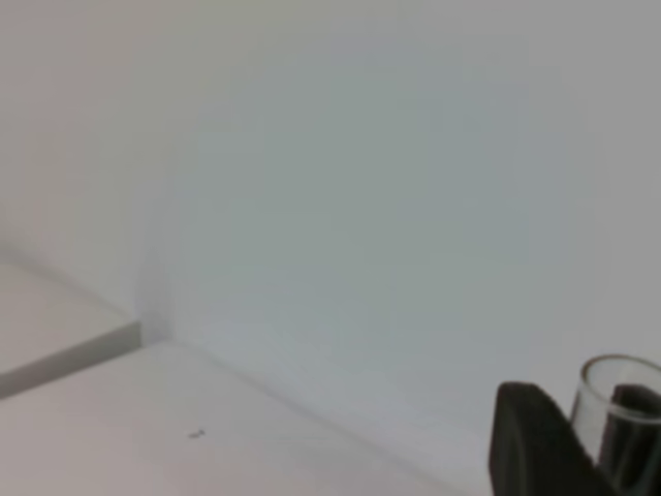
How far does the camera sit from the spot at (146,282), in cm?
About 57.6 centimeters.

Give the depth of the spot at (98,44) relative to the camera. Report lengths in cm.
54.1 centimeters, roughly.

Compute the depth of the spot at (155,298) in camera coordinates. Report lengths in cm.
Close to 57.2 centimeters.

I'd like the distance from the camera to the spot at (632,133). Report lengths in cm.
About 28.7 centimeters.

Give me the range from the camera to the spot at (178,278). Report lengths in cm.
Around 54.2 centimeters.

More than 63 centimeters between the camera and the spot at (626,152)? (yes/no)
no

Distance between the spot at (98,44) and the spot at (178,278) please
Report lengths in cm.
They're about 21.1 centimeters apart.

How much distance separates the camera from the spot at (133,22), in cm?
50.4 centimeters from the camera.

